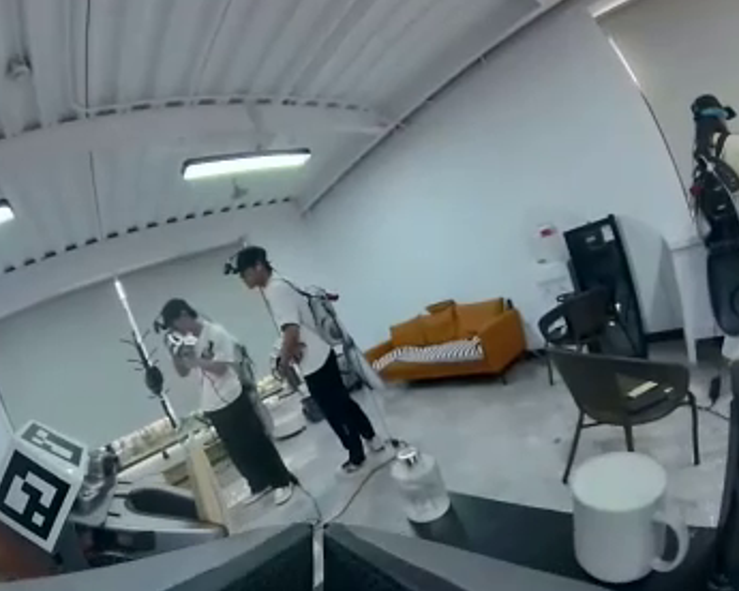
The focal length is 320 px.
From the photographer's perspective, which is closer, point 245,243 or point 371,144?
point 371,144

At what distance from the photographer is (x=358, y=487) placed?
1.779m

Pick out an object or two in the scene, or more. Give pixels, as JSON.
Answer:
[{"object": "white cup", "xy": [626, 514]}]

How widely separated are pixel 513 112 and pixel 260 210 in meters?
3.133

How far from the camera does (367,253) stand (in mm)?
3905

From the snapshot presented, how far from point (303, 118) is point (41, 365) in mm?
3671

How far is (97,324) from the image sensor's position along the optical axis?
9.538 ft

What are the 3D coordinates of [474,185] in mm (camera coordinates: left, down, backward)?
(-944, -1004, -2913)

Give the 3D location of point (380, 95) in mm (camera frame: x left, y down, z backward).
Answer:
(-134, -1892, -2940)

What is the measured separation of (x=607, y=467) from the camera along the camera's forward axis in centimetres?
23.1

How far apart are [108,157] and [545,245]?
3.392 meters

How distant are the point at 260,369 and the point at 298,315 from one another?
2.416 meters

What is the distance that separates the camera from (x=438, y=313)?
3.335m

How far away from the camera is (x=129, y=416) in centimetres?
289.2

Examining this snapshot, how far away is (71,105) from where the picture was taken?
1.382 meters

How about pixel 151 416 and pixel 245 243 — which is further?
pixel 245 243

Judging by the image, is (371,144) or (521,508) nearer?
(521,508)

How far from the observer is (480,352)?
256.1 cm
